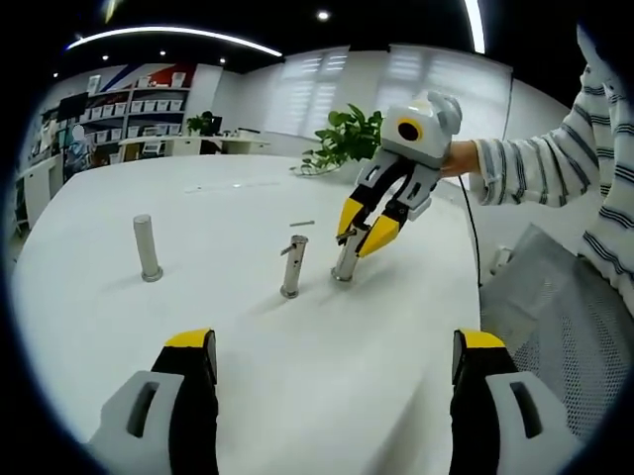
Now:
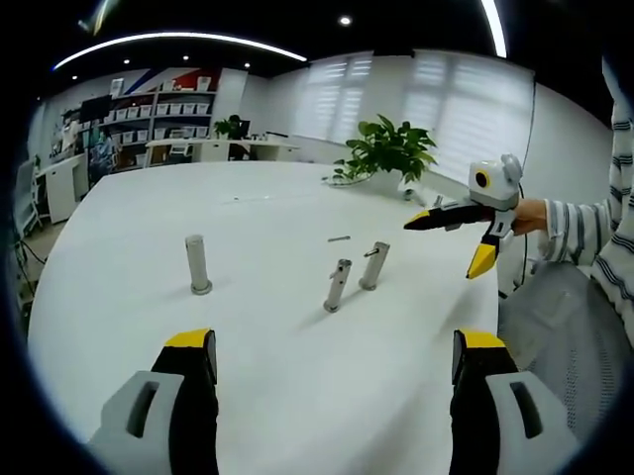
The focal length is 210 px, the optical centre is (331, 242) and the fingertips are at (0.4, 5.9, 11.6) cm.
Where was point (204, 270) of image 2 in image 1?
[153, 255]
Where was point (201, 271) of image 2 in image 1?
[150, 256]
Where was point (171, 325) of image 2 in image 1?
[120, 314]
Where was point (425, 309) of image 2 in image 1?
[398, 296]
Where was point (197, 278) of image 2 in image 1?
[146, 264]
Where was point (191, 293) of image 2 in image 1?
[141, 280]
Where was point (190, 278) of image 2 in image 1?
[140, 265]
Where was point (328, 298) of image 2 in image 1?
[284, 282]
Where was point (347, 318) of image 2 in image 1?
[307, 304]
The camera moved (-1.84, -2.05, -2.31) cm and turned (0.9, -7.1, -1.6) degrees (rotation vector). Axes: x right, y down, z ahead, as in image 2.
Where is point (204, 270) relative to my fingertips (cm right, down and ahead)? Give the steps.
Same point in image 1: (153, 255)
Lens distortion: too large to triangulate
Estimated depth ≈ 19.2 cm
Right of the camera ≈ -13.4 cm
Down from the camera ≈ 3.0 cm
From the fingertips = (right, down, depth) - fingertips = (-13.4, 3.0, 19.2) - (0.4, 5.9, 11.6) = (-13.8, -2.9, 7.6) cm
Would closing now pinch that exact spot? no
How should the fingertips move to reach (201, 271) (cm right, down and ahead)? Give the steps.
Same point in image 1: (150, 256)
Lens distortion: too large to triangulate
Estimated depth ≈ 18.8 cm
Right of the camera ≈ -13.5 cm
Down from the camera ≈ 3.1 cm
From the fingertips = (right, down, depth) - fingertips = (-13.5, 3.1, 18.8) - (0.4, 5.9, 11.6) = (-13.9, -2.8, 7.2) cm
Would closing now pinch that exact spot? no
